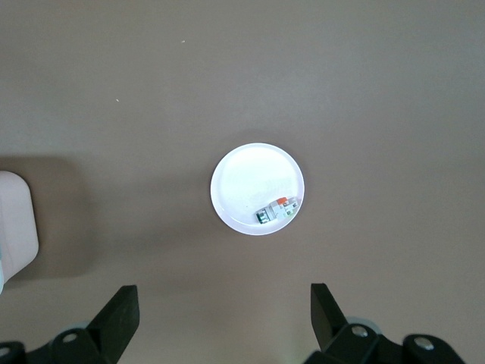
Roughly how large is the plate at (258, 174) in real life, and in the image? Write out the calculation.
Actual size ≈ 18.4 cm
Opposite edges: (211, 189), (304, 189)
Size in pixels = 304 − 211 = 93 px
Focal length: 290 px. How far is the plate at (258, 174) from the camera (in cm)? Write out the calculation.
Depth = focal length × actual size / size in pixels = 290 × 18.4 / 93 = 57.4 cm
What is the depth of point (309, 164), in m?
0.588
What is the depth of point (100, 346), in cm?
11.1
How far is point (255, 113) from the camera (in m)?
0.569
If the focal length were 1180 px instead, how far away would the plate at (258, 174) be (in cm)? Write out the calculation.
Depth = focal length × actual size / size in pixels = 1180 × 18.4 / 93 = 233.5 cm
